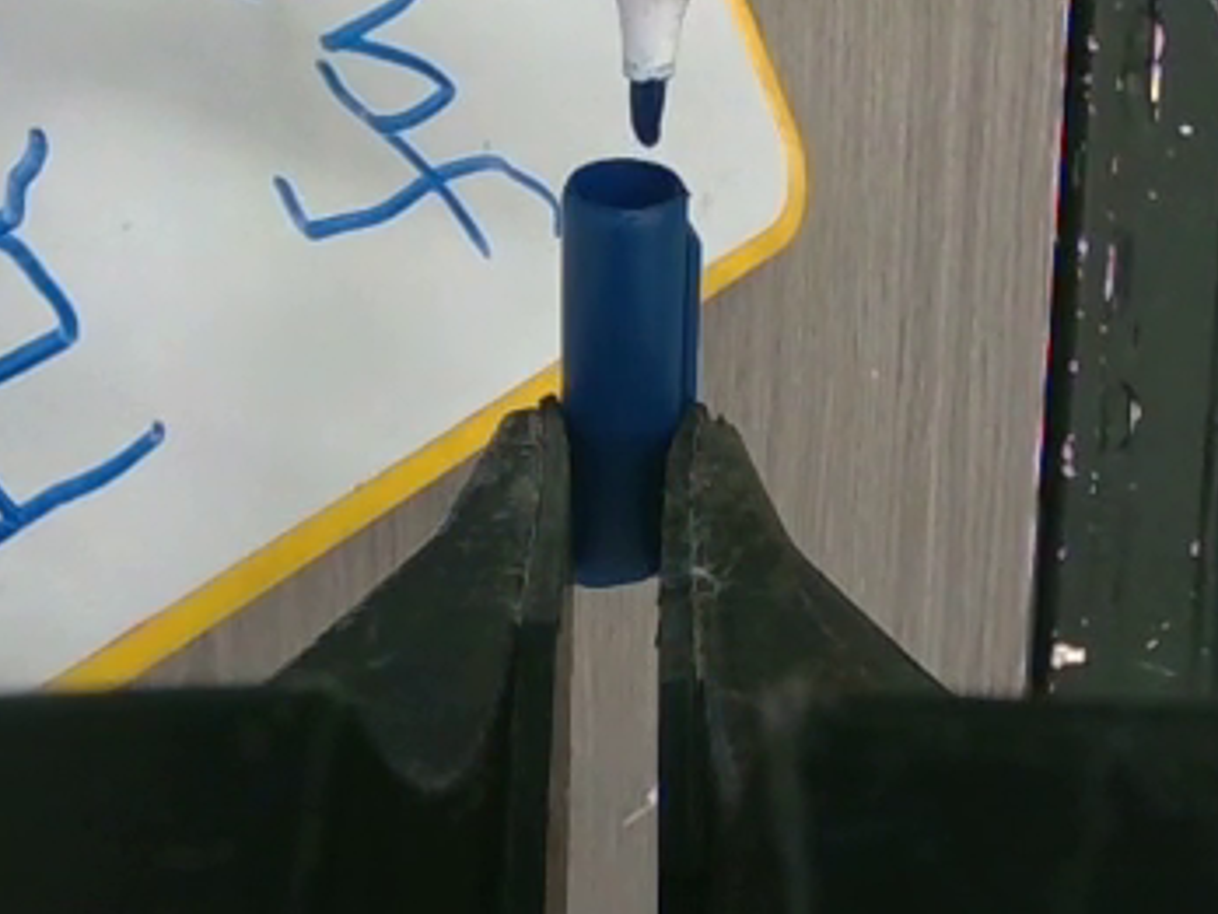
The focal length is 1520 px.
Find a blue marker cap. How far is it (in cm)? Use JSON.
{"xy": [628, 239], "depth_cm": 12.8}
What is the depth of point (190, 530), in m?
0.23
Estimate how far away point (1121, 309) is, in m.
0.41
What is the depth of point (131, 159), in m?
0.24
